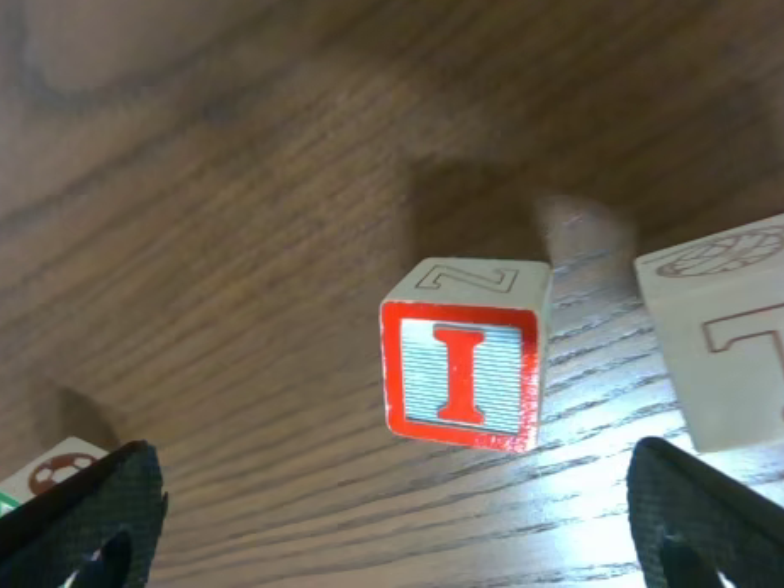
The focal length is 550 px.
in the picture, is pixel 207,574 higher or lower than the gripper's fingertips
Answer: Lower
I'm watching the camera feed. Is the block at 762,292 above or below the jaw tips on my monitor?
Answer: Above
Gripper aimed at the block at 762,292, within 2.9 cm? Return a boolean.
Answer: False
